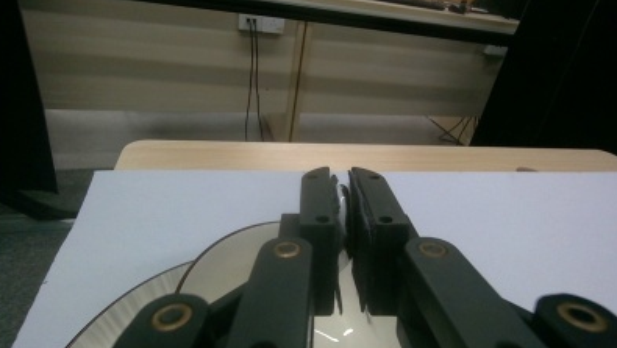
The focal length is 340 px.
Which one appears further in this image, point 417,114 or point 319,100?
point 417,114

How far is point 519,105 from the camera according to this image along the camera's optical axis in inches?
48.33

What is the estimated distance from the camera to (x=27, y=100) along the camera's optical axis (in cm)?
88.7

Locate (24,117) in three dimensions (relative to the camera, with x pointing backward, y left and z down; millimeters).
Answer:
(-909, 769, -152)

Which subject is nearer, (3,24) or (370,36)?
(3,24)

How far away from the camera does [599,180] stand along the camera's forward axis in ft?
1.476

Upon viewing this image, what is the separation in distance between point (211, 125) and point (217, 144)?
107.3 cm

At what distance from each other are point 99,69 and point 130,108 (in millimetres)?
161

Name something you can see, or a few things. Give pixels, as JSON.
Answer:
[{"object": "bowl", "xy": [227, 252]}]

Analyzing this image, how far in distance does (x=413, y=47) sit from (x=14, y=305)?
1.538 meters

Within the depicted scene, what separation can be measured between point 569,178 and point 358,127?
1376 mm

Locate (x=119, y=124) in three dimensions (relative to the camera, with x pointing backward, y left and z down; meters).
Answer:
(-1.474, 0.826, -0.218)

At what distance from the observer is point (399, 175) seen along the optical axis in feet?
1.253

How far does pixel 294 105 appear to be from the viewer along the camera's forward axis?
55.52 inches

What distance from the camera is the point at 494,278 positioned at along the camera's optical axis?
0.274 meters

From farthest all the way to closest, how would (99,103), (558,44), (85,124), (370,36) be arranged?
1. (85,124)
2. (370,36)
3. (99,103)
4. (558,44)

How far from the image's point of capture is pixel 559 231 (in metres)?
0.340

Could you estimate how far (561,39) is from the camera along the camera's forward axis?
3.564 feet
